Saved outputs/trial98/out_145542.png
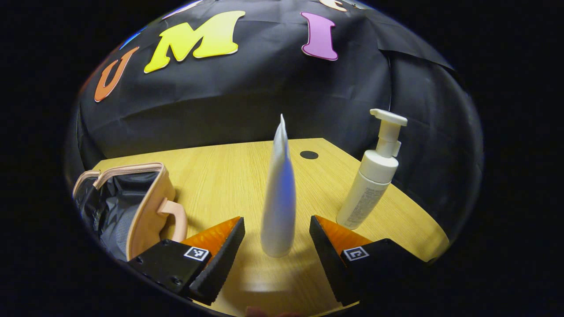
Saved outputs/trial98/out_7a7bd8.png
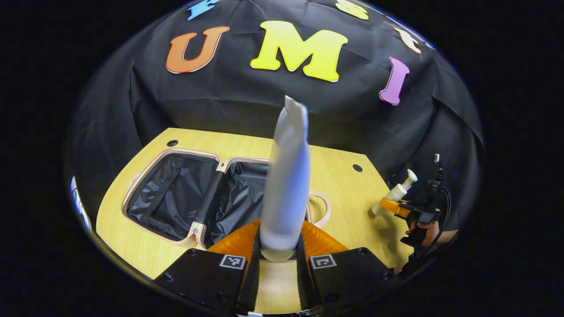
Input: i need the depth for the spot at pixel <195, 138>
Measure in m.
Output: 0.512 metres
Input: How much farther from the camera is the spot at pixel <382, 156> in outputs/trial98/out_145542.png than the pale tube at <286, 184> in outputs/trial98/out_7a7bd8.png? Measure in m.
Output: 0.035 metres
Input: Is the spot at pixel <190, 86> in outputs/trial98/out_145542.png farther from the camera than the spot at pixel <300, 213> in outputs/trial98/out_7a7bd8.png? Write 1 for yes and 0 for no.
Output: 1
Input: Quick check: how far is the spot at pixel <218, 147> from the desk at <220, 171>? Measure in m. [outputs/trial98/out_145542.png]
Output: 0.147 metres
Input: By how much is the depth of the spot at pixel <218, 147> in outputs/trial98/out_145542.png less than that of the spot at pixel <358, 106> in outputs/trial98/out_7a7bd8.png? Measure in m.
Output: 0.085 metres
